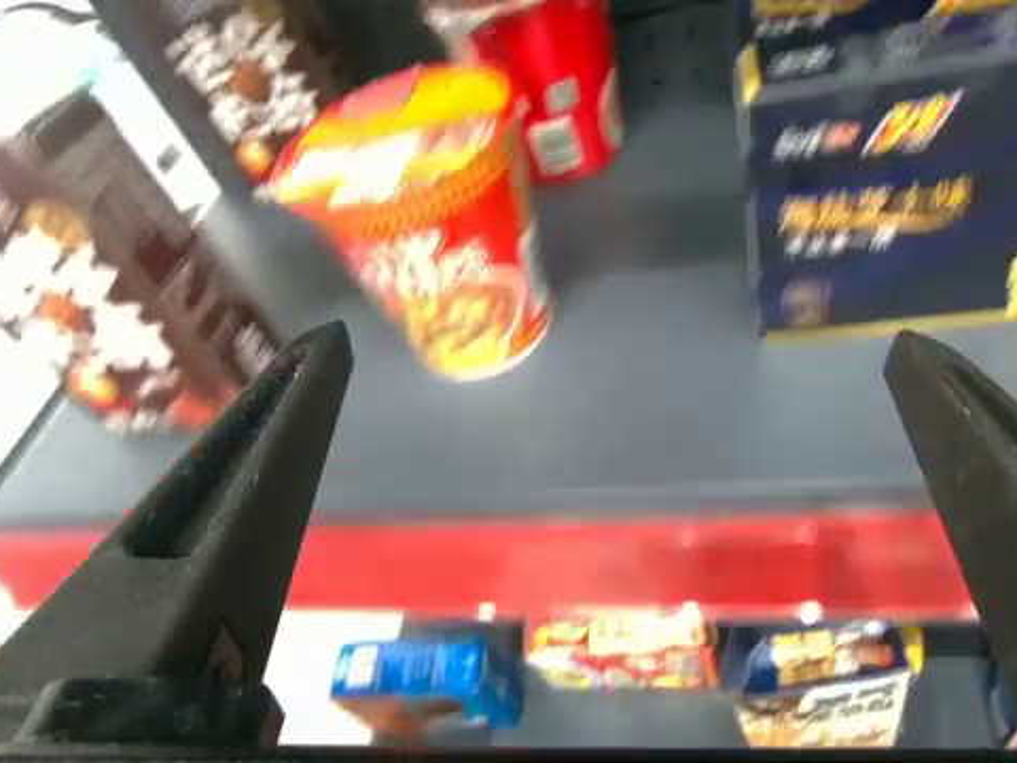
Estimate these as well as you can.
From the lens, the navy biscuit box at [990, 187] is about 22 cm away.
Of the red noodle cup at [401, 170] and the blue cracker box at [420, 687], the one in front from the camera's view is the red noodle cup.
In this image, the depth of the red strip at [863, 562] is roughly 23 cm.
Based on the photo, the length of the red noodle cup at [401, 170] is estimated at 12 cm.
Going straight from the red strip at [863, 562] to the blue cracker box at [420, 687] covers 44 cm.
